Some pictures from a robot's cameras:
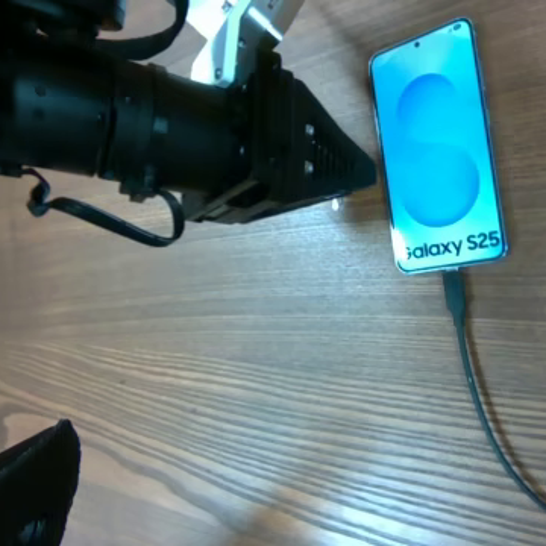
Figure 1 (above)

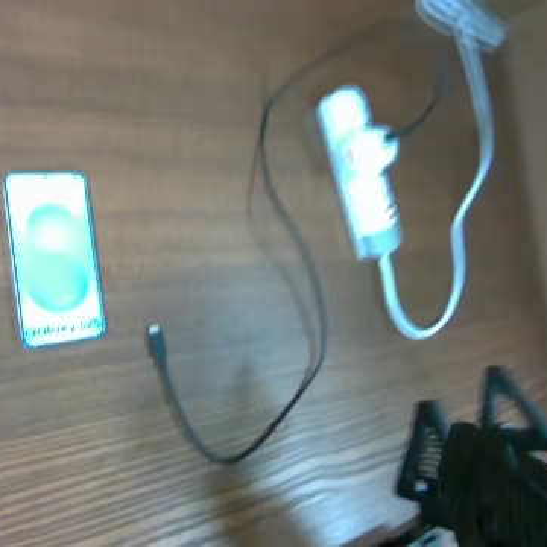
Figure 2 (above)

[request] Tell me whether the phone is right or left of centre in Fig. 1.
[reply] right
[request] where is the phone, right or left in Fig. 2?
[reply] left
